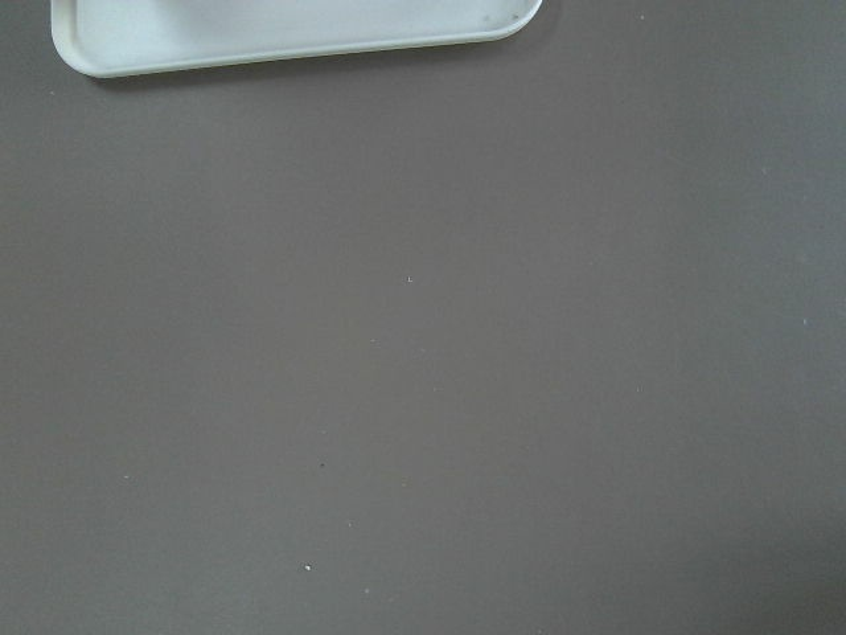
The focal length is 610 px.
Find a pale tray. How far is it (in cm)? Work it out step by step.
Position in the image: (291, 35)
Edges: (53, 39), (495, 39)
Span in the image = 495 - 53 = 442 px
Physical span: about 27.9 cm
Distance = focal length * physical span / span in the image = 610 * 27.9 / 442 = 38.5 cm
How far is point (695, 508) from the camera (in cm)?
34.4
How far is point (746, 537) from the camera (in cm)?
34.0
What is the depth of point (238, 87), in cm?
38.2
